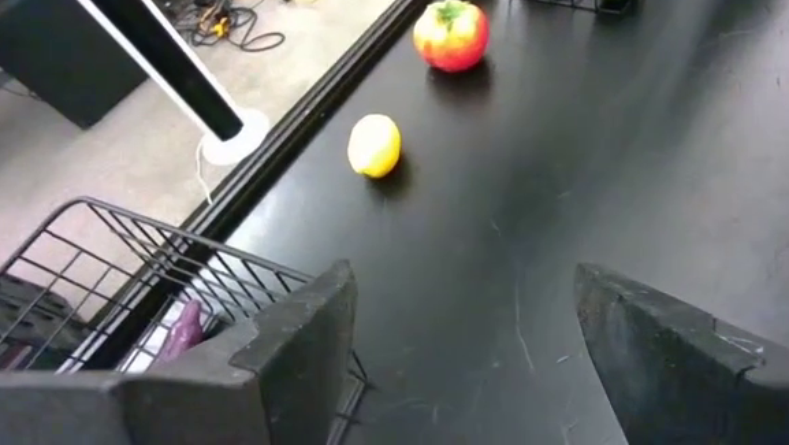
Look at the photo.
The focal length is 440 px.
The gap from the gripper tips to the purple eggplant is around 36 cm.
